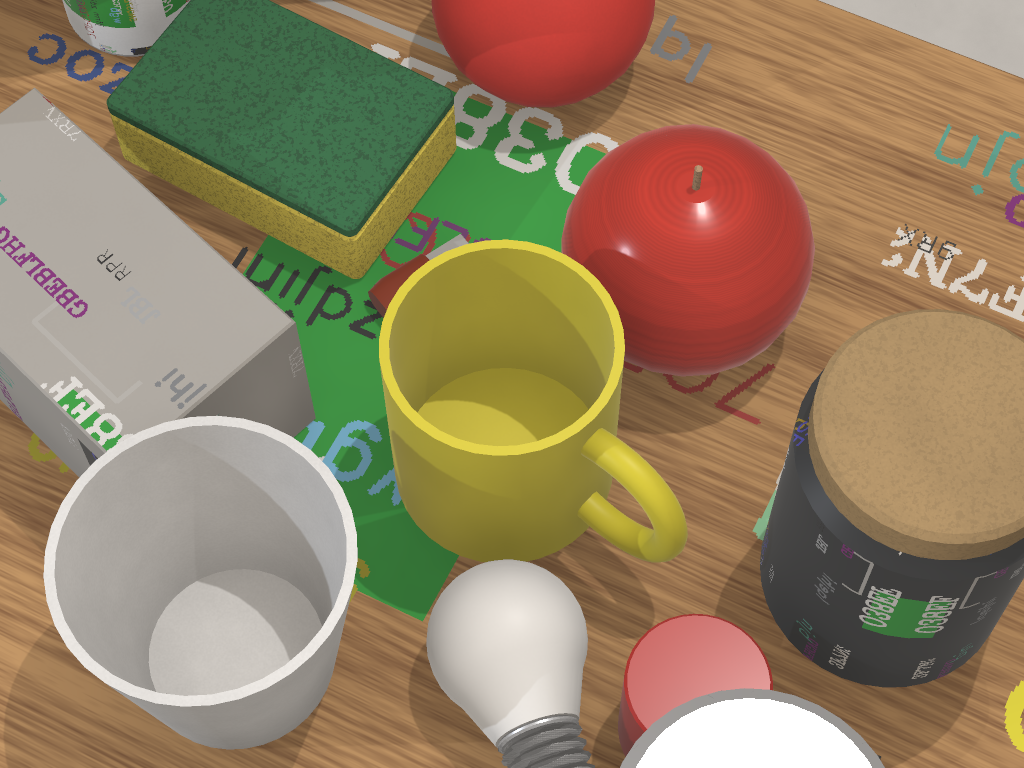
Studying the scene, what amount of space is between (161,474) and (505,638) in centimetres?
11.2

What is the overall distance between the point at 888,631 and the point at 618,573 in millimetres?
99

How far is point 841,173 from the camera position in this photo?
702 mm

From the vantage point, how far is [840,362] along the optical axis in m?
0.537

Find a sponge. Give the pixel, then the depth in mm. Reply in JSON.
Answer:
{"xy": [286, 127], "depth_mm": 670}

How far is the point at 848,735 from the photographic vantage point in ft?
1.620

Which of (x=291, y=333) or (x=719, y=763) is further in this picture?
(x=291, y=333)

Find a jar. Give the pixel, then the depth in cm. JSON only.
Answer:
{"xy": [902, 500], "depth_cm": 51.8}

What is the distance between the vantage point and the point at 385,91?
26.65 inches

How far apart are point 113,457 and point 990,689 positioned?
0.277 m

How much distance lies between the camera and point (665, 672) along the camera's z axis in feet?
1.873

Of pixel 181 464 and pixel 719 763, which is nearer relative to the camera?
pixel 719 763

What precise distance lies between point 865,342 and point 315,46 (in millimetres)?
245

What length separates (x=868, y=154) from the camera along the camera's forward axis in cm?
70.6

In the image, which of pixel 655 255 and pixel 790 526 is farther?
pixel 655 255

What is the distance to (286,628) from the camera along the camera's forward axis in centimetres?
61.9

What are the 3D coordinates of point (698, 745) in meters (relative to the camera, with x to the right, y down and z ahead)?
(0.047, 0.090, 0.492)

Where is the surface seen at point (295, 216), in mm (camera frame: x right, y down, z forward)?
(-73, -56, 665)

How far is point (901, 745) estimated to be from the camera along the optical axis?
60.5 centimetres
